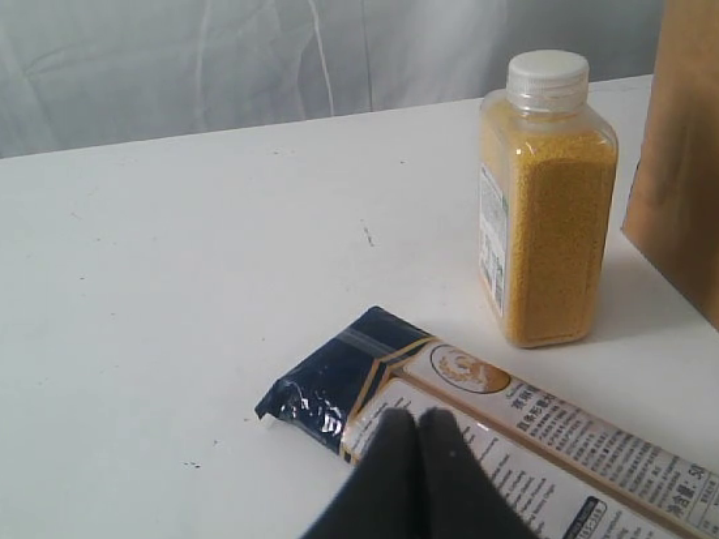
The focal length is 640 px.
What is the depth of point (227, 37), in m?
0.719
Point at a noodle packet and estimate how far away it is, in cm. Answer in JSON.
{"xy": [581, 457], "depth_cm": 27.2}
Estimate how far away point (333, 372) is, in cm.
32.7
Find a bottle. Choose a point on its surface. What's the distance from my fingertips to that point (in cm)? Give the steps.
Where the fingertips would meet: pixel (418, 455), depth ≈ 12.0 cm
Bottle: pixel (548, 210), depth ≈ 32.0 cm
Ahead = object depth − fingertip depth = 32.0 − 12.0 = 20.0 cm
Right of the fingertips ≈ 6.8 cm
Down from the fingertips ≈ -6.8 cm
Total distance = √(ahead² + right² + down²) = √(20.0² + 6.8² + (-6.8)²) = 22.2 cm
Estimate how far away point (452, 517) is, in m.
0.080
